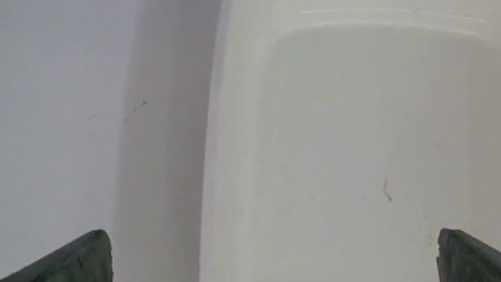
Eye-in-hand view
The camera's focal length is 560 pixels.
The gripper tips — how far from the white tub at (x=413, y=204)?
[1] 31.1 centimeters
[2] 176.3 centimeters
[3] 55.5 centimeters
[4] 98.9 centimeters
1
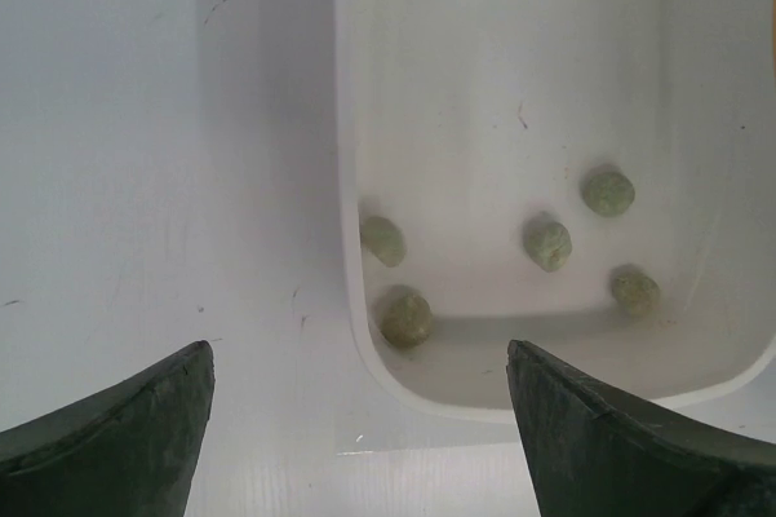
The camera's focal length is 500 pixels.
The gripper tips — how far from the white tub at (x=466, y=389)?
[1] 64.6 centimeters
[2] 32.8 centimeters
[3] 127.1 centimeters
[4] 16.7 centimeters
4
